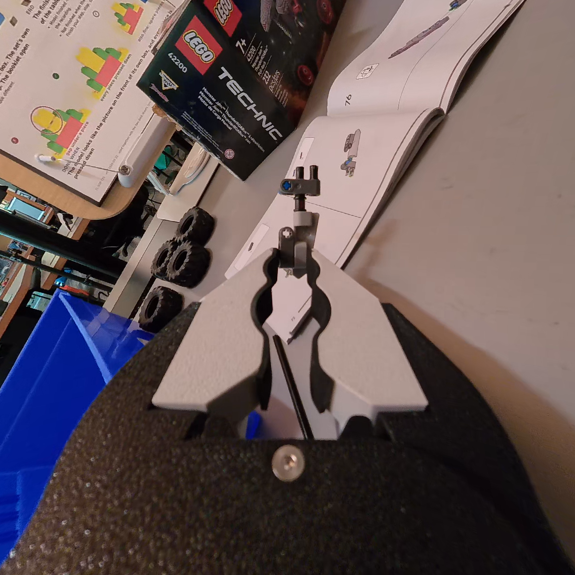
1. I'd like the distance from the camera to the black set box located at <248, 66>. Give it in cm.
~25.5 centimetres
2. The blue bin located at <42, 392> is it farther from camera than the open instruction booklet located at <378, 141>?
Yes
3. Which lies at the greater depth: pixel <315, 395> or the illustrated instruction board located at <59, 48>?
The illustrated instruction board located at <59, 48>
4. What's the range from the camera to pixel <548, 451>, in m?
~0.099 metres
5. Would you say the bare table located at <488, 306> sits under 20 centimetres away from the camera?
Yes
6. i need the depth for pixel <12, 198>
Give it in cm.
~226.8 centimetres
